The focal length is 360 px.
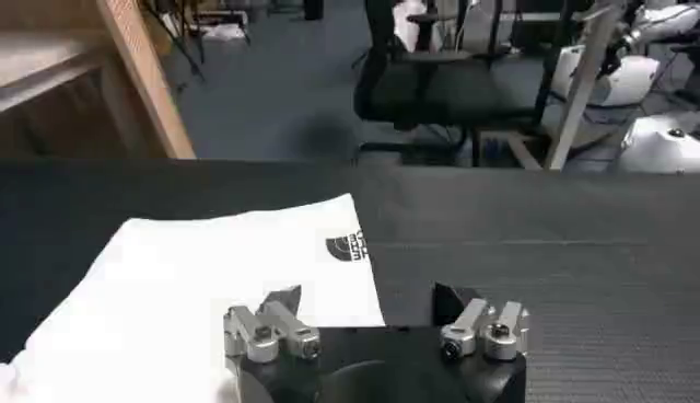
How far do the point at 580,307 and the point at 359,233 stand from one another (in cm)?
14.7

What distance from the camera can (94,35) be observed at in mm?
867

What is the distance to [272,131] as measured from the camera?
2236 mm

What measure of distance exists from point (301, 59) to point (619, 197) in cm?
342.0

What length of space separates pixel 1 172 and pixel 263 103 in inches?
92.18

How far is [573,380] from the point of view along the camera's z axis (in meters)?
0.18

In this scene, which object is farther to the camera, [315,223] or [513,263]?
[315,223]

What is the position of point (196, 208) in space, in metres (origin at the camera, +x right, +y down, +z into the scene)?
(-0.131, 0.002, 0.298)

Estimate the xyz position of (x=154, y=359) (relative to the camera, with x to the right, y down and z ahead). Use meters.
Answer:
(-0.107, 0.083, 0.192)

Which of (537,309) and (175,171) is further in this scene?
(175,171)

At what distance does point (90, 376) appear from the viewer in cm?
18.6

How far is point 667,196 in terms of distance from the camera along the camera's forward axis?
0.926ft

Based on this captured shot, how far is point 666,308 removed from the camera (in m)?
0.20

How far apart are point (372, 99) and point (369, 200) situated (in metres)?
1.08

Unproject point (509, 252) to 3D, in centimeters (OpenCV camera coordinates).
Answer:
(10.8, 3.2, 24.4)

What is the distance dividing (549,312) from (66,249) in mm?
338

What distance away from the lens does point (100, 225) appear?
0.29 meters

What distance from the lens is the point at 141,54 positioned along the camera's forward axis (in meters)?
0.90

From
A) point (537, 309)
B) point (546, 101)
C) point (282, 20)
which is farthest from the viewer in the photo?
point (282, 20)

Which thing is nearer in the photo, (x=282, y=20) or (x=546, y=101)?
(x=546, y=101)

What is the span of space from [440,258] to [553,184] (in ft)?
0.45

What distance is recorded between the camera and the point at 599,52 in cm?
118.4

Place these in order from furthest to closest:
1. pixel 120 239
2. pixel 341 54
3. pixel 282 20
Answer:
pixel 282 20, pixel 341 54, pixel 120 239
